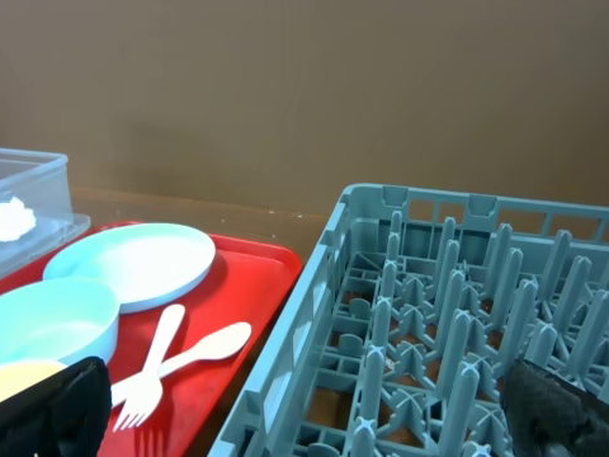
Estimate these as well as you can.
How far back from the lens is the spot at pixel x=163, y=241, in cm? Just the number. 53.8
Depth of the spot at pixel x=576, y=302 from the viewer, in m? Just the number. 0.358
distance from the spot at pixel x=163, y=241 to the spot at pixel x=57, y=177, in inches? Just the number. 6.5
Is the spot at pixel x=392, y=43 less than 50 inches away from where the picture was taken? Yes
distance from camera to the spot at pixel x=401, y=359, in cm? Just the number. 32.3
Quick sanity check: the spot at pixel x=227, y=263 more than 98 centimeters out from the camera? No
